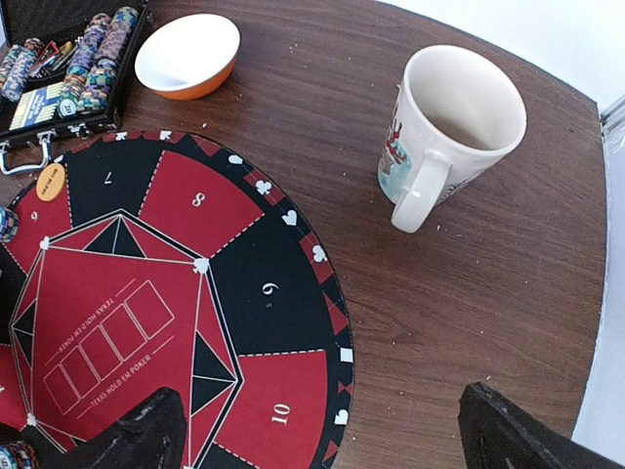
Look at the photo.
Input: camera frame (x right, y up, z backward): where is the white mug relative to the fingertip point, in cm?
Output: (12.2, 15.6, -16.6)
